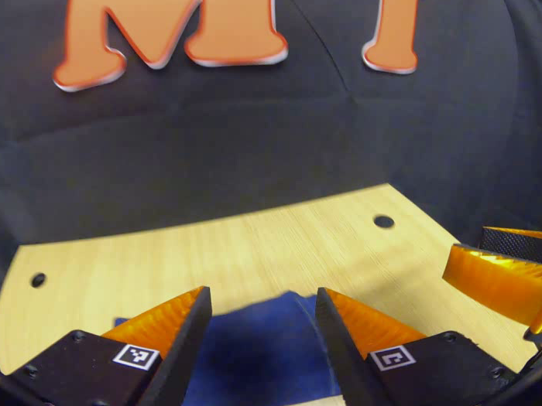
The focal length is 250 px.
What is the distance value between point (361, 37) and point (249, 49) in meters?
0.192

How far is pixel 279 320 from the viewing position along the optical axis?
0.297m

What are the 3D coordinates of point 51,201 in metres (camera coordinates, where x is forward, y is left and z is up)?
(0.309, 0.385, -0.005)

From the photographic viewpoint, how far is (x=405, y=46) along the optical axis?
31.8cm

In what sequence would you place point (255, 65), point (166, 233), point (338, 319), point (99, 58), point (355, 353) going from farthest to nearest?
point (166, 233) → point (255, 65) → point (99, 58) → point (338, 319) → point (355, 353)

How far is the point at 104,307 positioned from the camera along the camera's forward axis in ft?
0.851

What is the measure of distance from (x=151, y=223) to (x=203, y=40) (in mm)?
342

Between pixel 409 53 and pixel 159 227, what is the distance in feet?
1.981

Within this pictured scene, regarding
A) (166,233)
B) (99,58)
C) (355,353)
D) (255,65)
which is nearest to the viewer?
(355,353)

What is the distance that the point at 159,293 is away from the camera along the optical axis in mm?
315

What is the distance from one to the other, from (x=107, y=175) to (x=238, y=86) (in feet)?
0.777

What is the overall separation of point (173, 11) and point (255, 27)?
0.104 meters

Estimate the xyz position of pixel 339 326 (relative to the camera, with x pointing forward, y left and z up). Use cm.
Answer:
(10.0, -3.2, -6.6)

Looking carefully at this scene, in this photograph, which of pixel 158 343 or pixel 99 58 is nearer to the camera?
pixel 158 343

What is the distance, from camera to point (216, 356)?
0.250 m

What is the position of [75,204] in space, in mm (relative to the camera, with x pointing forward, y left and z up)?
(331, 336, -9)

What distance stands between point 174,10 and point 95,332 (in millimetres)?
462

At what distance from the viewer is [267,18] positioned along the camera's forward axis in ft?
0.739

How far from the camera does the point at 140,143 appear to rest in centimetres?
29.9

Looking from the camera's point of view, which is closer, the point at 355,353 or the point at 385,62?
the point at 355,353

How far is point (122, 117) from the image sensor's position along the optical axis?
261mm

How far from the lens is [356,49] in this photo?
0.991ft

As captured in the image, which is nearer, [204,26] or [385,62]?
[204,26]
